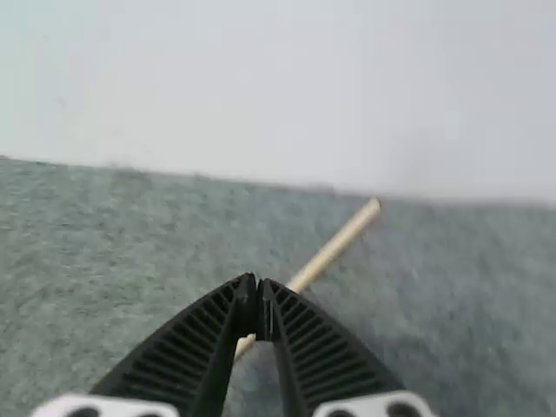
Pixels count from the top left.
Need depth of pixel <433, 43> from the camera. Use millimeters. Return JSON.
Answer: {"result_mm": 188}
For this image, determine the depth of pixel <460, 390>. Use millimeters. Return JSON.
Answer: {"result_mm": 150}
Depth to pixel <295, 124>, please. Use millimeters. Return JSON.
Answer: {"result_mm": 224}
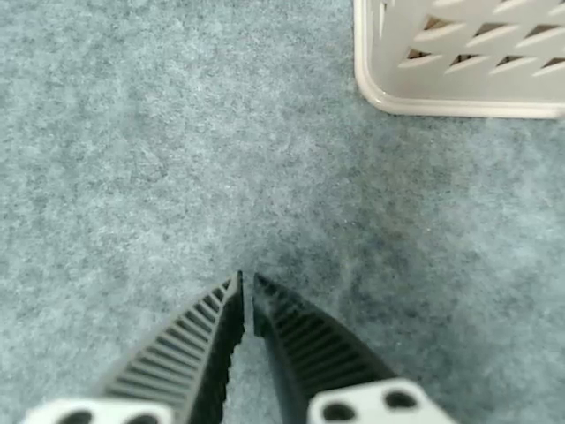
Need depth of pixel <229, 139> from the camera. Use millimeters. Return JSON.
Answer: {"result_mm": 156}
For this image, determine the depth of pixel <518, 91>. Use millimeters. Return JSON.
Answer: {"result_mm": 151}
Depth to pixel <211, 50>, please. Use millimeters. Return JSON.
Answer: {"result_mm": 161}
